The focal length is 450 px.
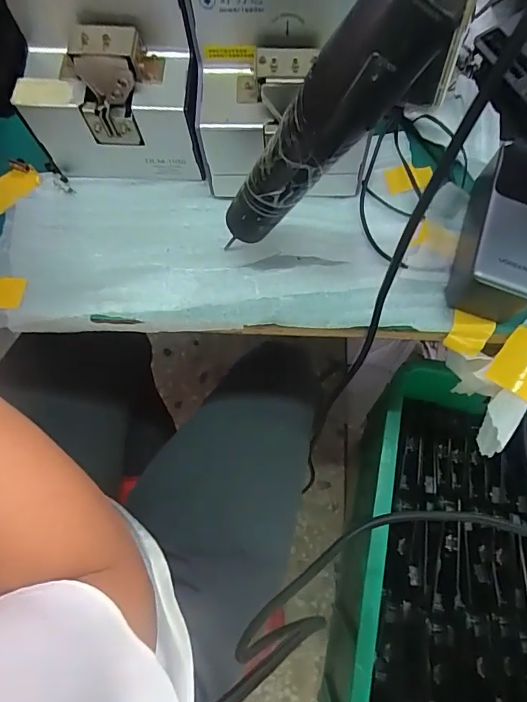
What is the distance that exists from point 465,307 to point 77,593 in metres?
0.307

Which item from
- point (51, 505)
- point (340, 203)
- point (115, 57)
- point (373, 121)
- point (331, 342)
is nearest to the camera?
point (373, 121)

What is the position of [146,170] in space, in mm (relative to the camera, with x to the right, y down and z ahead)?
(-98, -153, 388)

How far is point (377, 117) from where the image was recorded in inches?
8.40

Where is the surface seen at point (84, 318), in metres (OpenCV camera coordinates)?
(-0.140, -0.026, 0.368)

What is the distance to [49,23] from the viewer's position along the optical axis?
0.340 metres

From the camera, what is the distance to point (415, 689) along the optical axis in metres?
0.573

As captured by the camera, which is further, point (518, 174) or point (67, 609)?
point (518, 174)

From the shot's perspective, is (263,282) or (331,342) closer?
(263,282)

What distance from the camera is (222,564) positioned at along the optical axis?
1.342 ft

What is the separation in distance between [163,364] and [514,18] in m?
0.930

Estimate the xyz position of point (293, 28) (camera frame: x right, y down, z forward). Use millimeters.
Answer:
(21, -215, 299)

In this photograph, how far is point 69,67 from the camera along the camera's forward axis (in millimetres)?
338

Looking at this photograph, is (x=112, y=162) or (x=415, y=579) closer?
(x=112, y=162)

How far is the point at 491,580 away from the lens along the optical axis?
2.033ft

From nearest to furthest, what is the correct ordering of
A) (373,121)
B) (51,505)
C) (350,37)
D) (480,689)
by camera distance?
(350,37)
(373,121)
(51,505)
(480,689)

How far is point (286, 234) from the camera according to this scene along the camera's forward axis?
36.2cm

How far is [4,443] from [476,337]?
32.0cm

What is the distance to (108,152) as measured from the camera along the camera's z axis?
0.374m

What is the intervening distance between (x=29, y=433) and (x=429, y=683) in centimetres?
62.1

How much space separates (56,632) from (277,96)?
32.5cm

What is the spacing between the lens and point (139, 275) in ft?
1.230

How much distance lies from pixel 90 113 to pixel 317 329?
0.758ft
